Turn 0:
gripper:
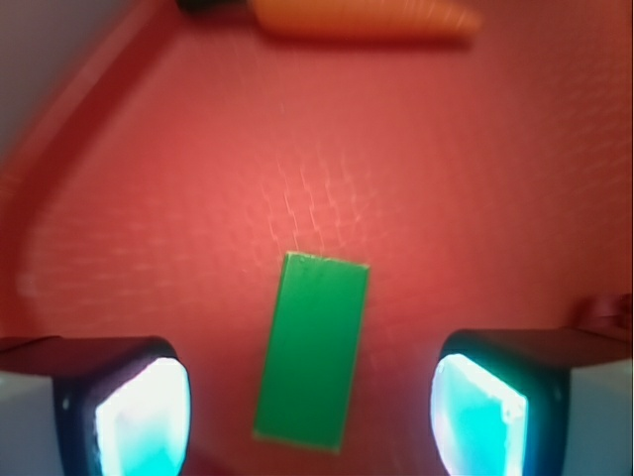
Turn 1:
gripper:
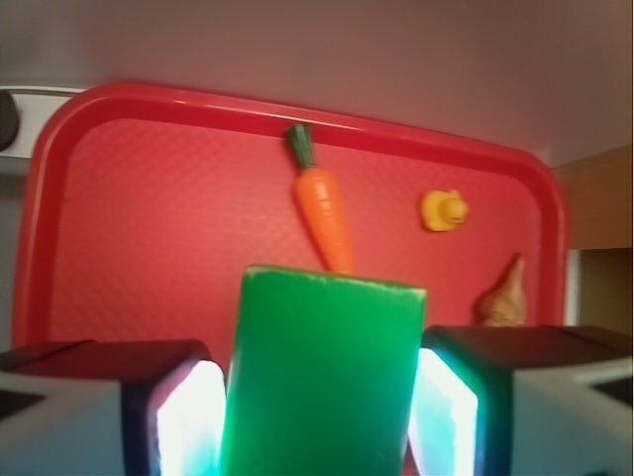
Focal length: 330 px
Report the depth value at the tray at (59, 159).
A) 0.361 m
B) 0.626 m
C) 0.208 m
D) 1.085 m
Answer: C
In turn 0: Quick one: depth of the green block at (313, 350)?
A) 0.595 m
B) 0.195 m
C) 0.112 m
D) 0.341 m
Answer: C
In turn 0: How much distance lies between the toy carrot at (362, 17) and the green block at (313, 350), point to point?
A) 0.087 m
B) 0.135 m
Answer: B
